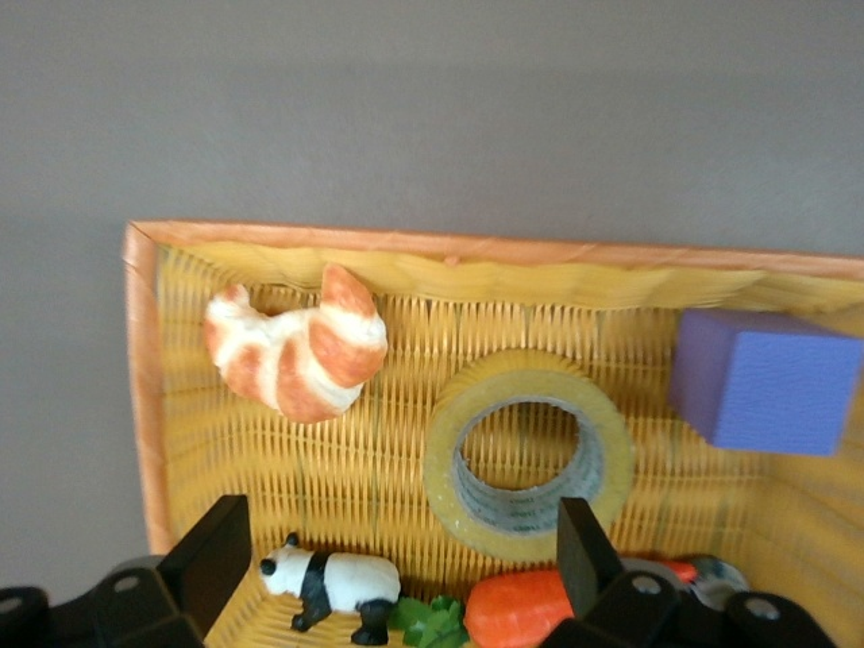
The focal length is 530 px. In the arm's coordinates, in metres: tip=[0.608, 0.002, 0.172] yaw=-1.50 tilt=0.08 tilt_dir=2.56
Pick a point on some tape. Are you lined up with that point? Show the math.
Tape: at (447, 466)
Where the gripper would land: (430, 400)
Error right in the picture: about 0.010 m
Error up in the picture: about -0.029 m
Picture right, in the arm's axes = (cos(yaw), sin(yaw)) = (cos(-1.50), sin(-1.50)) = (0.071, -0.997)
Picture up, in the arm's axes = (-sin(yaw), cos(yaw)) = (0.997, 0.071)
Move = error right * picture right + error up * picture up = 0.010 * (0.071, -0.997) + (-0.029) * (0.997, 0.071) = (-0.028, -0.012) m
Goal = tip + move = (0.608, 0.002) + (-0.028, -0.012) = (0.580, -0.010) m
Distance to move = sqrt((-0.028)^2 + (-0.012)^2) = 0.030 m
Lined up (within 0.02 m)? 0.030 >= 0.02, so no
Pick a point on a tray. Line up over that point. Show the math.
Tray: at (447, 250)
Where the gripper would land: (430, 400)
Error right in the picture: about 0.011 m
Error up in the picture: about 0.086 m
Picture right, in the arm's axes = (cos(yaw), sin(yaw)) = (cos(-1.50), sin(-1.50)) = (0.071, -0.997)
Picture up, in the arm's axes = (-sin(yaw), cos(yaw)) = (0.997, 0.071)
Move = error right * picture right + error up * picture up = 0.011 * (0.071, -0.997) + 0.086 * (0.997, 0.071) = (0.087, -0.005) m
Goal = tip + move = (0.608, 0.002) + (0.087, -0.005) = (0.695, -0.003) m
Distance to move = sqrt(0.087^2 + (-0.005)^2) = 0.087 m
Lined up before moving (within 0.02 m)? 0.087 >= 0.02, so no
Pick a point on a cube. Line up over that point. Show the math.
Cube: at (767, 381)
Where the gripper would land: (430, 400)
Error right in the picture: about 0.165 m
Error up in the picture: about 0.021 m
Picture right, in the arm's axes = (cos(yaw), sin(yaw)) = (cos(-1.50), sin(-1.50)) = (0.071, -0.997)
Picture up, in the arm's axes = (-sin(yaw), cos(yaw)) = (0.997, 0.071)
Move = error right * picture right + error up * picture up = 0.165 * (0.071, -0.997) + 0.021 * (0.997, 0.071) = (0.033, -0.163) m
Goal = tip + move = (0.608, 0.002) + (0.033, -0.163) = (0.641, -0.161) m
Distance to move = sqrt(0.033^2 + (-0.163)^2) = 0.166 m
Lined up before moving (within 0.02 m)? 0.166 >= 0.02, so no
